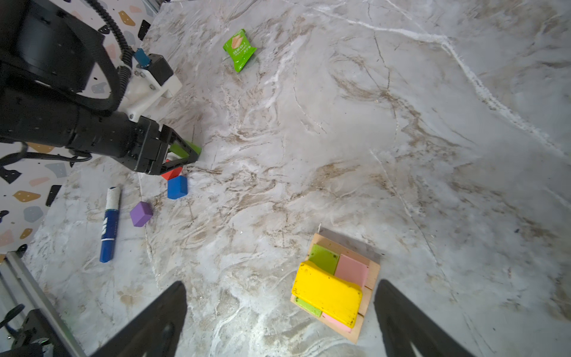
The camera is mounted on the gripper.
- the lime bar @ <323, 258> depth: 21 centimeters
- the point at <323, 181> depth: 27 centimeters
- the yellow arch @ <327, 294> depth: 18 centimeters
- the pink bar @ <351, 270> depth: 20 centimeters
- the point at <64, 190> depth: 48 centimeters
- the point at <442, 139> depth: 23 centimeters
